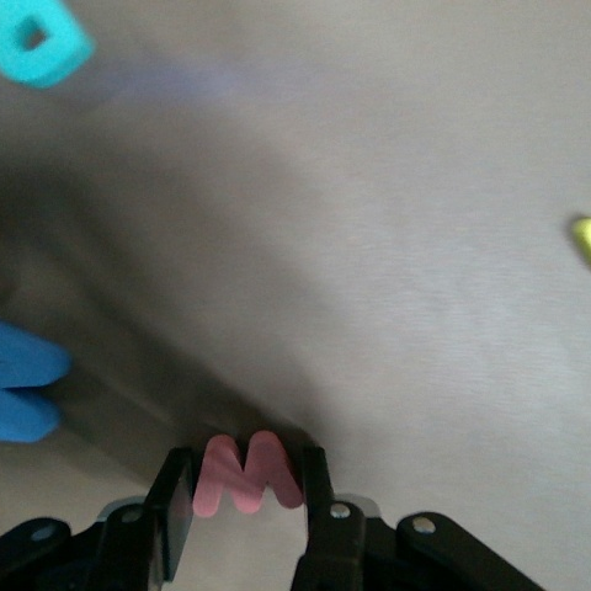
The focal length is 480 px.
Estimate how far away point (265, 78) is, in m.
0.142
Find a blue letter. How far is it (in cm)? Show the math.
Position in the image: (6, 411)
Edge pixels: (0, 439), (17, 328)
Size in the image = sqrt((17 - 0)**2 + (439 - 328)**2) = 112 px
True size ~ 3.5 cm
Distance = focal length * true size / size in the image = 480 * 3.5 / 112 = 15.0 cm
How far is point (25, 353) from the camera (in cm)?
14.5
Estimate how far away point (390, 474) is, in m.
0.158
